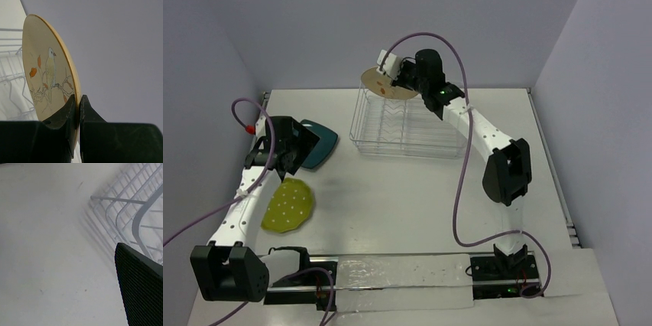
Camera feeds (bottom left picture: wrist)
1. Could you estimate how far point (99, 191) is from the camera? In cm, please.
37.5 cm.
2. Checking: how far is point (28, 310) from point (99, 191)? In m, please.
0.191 m.
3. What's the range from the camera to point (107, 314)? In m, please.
0.462 m.
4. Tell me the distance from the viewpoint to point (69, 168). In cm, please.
33.5 cm.
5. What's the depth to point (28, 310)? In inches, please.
14.4 in.
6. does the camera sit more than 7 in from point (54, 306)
Yes.
